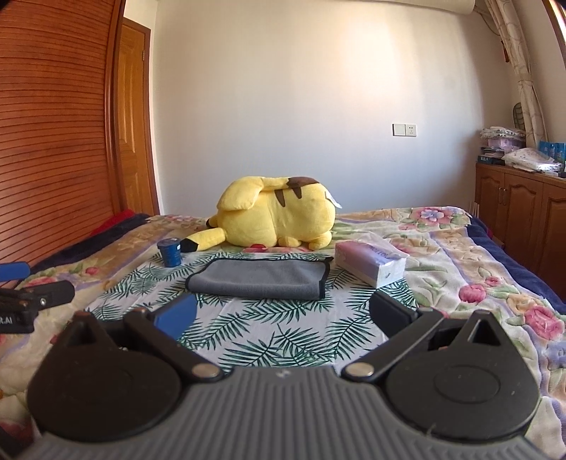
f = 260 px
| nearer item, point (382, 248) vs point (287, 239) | point (382, 248) |
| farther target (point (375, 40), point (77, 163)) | point (375, 40) |
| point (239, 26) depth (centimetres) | 148 |
